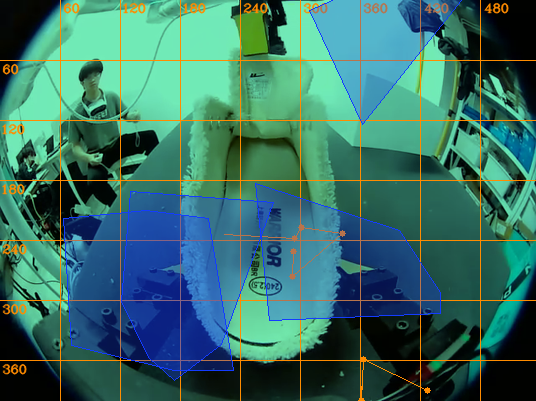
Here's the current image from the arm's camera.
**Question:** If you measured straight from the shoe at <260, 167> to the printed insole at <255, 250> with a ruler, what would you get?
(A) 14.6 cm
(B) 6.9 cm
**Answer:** B

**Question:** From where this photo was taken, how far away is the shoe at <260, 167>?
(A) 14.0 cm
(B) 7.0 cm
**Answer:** A

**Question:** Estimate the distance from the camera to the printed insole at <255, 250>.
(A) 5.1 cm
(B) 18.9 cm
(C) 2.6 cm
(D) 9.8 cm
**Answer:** D

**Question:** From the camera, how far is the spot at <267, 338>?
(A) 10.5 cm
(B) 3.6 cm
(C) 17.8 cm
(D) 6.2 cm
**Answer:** D

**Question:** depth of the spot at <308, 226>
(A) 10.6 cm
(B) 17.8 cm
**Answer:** A

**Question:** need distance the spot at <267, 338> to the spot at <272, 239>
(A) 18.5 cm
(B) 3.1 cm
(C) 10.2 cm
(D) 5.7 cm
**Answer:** D

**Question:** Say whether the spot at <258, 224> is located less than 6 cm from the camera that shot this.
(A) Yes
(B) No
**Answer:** B

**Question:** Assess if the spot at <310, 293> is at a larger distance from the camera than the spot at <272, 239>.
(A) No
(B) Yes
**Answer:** A

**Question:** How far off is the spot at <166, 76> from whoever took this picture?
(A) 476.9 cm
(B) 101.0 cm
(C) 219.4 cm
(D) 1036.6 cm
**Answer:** B

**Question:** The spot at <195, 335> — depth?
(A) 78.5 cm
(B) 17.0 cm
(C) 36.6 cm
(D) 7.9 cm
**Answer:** D

